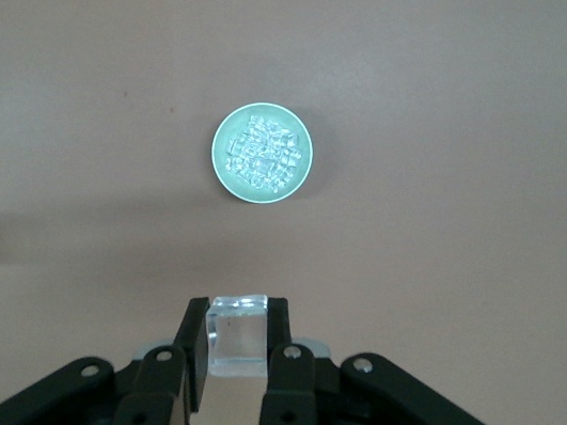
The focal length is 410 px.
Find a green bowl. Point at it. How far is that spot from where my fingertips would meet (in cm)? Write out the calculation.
Where the fingertips would meet: pixel (237, 320), depth ≈ 16.4 cm
Green bowl: pixel (235, 123), depth ≈ 57.1 cm
Forward = object depth − fingertip depth = 57.1 − 16.4 = 40.7 cm
Right of the fingertips ≈ -3.0 cm
Down from the fingertips ≈ -12.5 cm
Distance = √(forward² + right² + down²) = √(40.7² + (-3.0)² + (-12.5)²) = 42.7 cm
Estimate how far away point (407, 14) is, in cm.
58.2
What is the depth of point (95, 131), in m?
0.601
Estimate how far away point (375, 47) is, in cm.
58.7
